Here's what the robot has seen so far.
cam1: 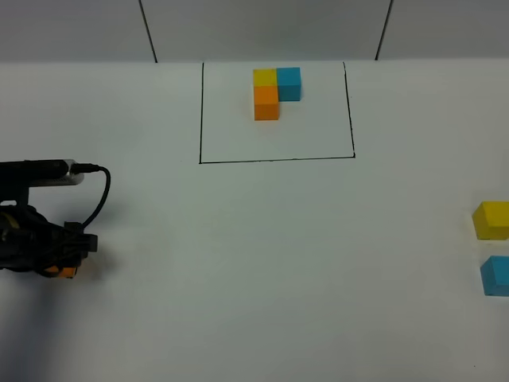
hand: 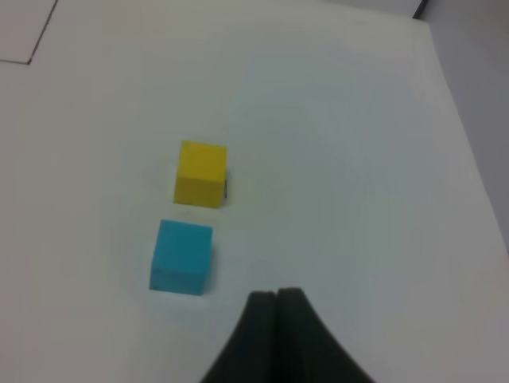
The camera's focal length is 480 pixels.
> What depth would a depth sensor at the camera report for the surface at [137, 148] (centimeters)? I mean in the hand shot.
44.7
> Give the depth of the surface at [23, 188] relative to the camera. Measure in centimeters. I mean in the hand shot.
39.4
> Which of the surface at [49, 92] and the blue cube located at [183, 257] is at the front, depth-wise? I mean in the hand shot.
blue cube located at [183, 257]
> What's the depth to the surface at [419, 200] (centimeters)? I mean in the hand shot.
49.2
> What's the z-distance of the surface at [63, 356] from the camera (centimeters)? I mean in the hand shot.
32.5
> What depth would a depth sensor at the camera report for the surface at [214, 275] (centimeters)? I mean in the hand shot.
38.8
